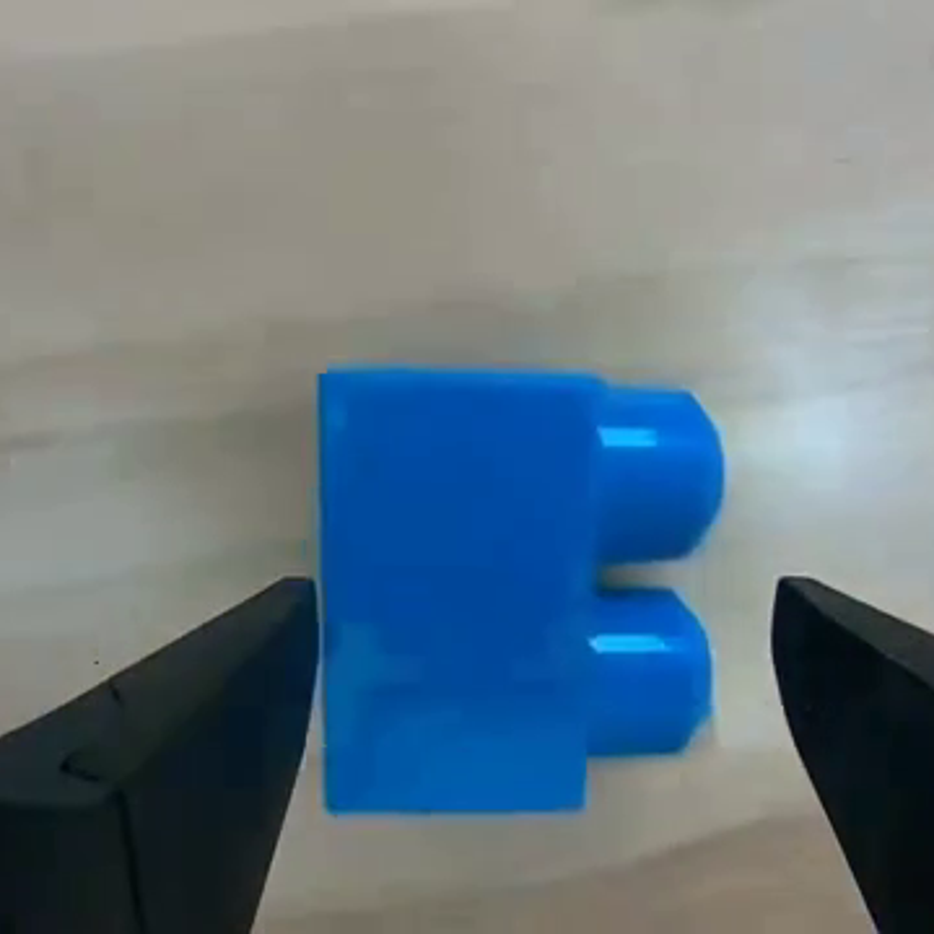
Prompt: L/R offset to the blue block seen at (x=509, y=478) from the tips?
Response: left: 6mm

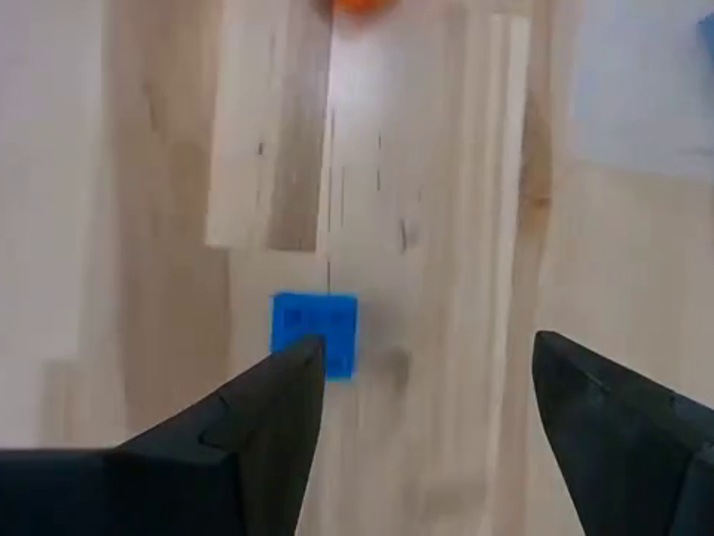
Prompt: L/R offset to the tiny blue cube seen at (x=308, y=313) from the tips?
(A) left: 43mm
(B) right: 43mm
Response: (A)

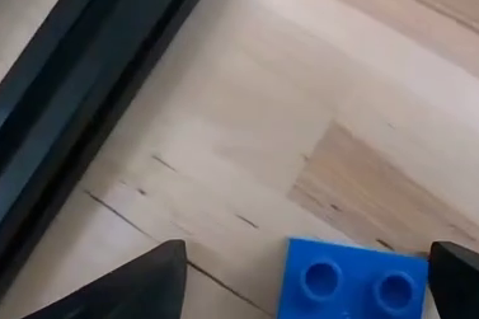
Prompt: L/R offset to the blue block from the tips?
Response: right: 7mm

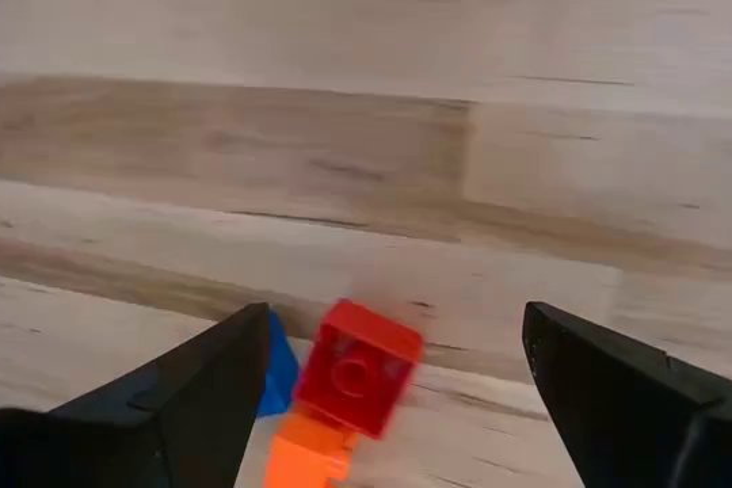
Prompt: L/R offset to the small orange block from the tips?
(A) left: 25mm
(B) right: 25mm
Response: (A)

